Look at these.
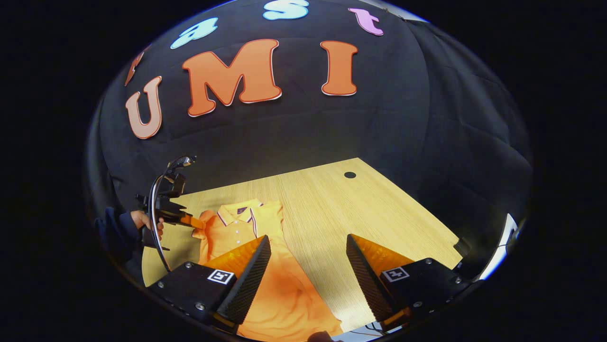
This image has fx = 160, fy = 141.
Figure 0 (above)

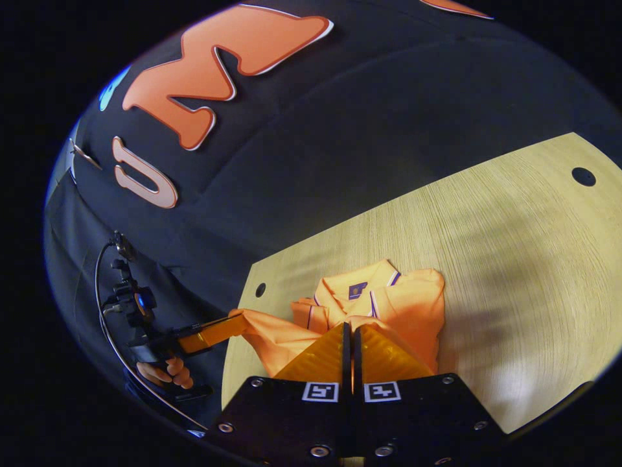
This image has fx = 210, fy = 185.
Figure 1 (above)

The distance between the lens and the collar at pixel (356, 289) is 34.2 centimetres.
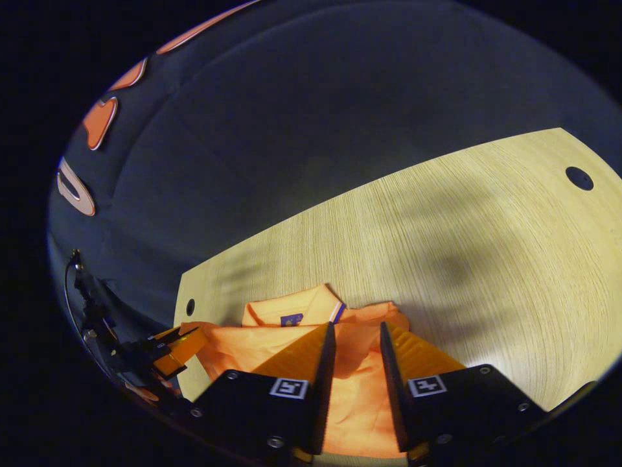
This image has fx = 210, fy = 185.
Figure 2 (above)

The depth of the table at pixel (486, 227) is 16.7 centimetres.
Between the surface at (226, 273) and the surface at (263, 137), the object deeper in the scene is the surface at (226, 273).
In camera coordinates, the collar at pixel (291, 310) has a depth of 25.0 centimetres.
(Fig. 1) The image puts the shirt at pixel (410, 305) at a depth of 24.1 centimetres.
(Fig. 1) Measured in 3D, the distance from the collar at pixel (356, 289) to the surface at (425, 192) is 25.9 centimetres.
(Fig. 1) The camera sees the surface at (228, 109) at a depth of 26.3 centimetres.
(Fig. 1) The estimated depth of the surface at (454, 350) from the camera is 16.4 centimetres.
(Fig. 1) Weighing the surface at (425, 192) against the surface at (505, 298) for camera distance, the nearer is the surface at (505, 298).
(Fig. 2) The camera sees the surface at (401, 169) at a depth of 28.5 centimetres.
